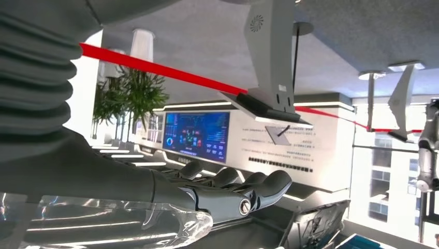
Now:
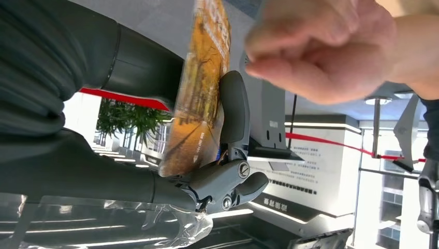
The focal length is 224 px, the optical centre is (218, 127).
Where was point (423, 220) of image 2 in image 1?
[422, 180]
